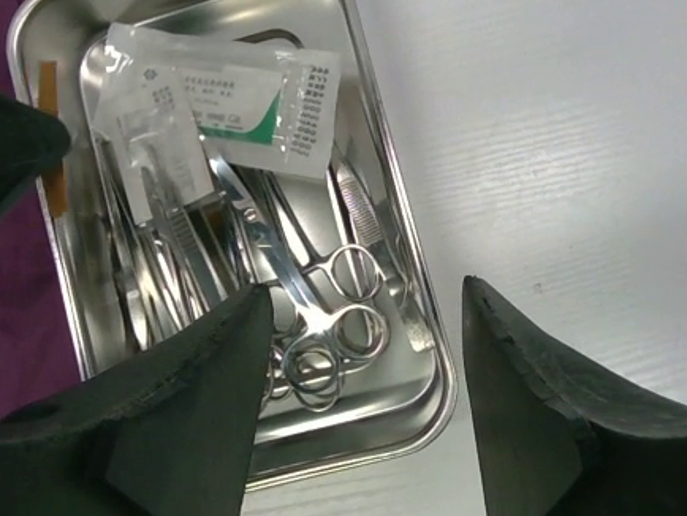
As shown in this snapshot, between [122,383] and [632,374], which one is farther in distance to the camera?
[632,374]

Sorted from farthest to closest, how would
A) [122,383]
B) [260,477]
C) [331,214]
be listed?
[331,214] → [260,477] → [122,383]

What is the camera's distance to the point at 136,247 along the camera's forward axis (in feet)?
1.052

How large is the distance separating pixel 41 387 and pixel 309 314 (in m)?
0.141

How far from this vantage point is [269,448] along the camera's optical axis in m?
0.309

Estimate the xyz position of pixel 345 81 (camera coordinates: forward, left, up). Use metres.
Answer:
(0.302, -0.001, 0.086)

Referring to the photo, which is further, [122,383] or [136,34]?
[136,34]

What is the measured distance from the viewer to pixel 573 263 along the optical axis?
29.2cm

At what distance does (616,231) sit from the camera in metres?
0.289

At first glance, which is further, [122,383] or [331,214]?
[331,214]

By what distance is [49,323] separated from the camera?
0.326 meters

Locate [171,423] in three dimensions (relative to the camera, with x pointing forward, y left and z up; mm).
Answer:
(83, 22, -21)

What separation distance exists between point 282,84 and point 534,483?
9.76 inches

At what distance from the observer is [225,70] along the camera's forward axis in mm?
301

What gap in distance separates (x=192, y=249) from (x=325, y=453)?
116 millimetres

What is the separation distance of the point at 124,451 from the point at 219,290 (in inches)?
9.61

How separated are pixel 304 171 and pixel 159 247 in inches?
3.30

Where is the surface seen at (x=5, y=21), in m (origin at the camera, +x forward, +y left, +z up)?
(0.330, 0.177, 0.124)

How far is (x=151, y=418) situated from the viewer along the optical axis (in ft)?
0.253

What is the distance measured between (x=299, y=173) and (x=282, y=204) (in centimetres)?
2.2

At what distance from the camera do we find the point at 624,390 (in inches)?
3.25

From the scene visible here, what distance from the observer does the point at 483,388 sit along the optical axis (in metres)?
0.113

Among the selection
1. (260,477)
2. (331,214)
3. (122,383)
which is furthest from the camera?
(331,214)
